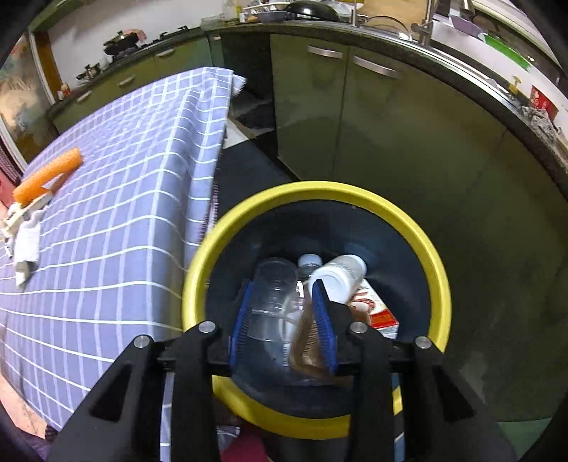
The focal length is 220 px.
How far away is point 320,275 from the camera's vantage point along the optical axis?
221 millimetres

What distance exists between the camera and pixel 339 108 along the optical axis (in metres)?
0.549

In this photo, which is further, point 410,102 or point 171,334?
point 410,102

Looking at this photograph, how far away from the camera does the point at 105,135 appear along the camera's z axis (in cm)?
26.0

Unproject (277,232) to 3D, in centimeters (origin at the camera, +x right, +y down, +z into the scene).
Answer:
(-0.4, 0.0, 24.4)

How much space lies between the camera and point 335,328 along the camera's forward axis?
0.260 ft

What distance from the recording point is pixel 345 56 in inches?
15.92

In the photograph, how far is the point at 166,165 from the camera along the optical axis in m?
0.186

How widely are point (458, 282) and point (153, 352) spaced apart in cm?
64.7

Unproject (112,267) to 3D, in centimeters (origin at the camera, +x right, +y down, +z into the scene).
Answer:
(-13.1, 2.7, 13.1)

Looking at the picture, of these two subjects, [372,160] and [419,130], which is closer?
[419,130]

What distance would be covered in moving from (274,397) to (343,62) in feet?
2.191

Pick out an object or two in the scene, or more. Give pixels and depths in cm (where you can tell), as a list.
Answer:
- clear cup (273,295)
- bin (438,270): 16.3 cm
- white bottle (340,275): 21.3 cm
- red-printed packet (376,312): 21.2 cm
- brown wrapper (307,350)
- small capped bottle (309,262): 29.4 cm

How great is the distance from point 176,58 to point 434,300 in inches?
68.72

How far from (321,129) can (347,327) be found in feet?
2.385

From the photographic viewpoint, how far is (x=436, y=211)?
0.428m

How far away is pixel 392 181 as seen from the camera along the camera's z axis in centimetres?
52.5

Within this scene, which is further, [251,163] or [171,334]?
[251,163]
